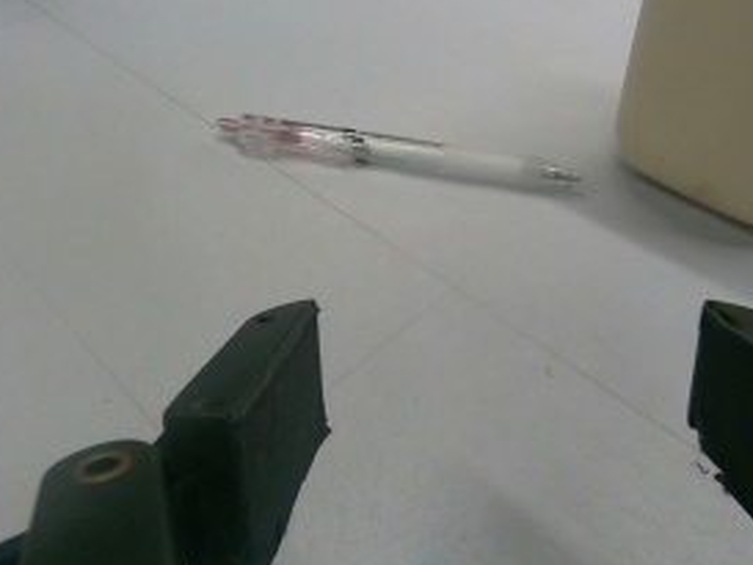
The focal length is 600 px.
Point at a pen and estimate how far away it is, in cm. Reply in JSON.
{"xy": [404, 150], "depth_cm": 23.3}
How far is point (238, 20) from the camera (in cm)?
32.3
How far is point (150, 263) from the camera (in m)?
0.201
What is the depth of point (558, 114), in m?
0.264
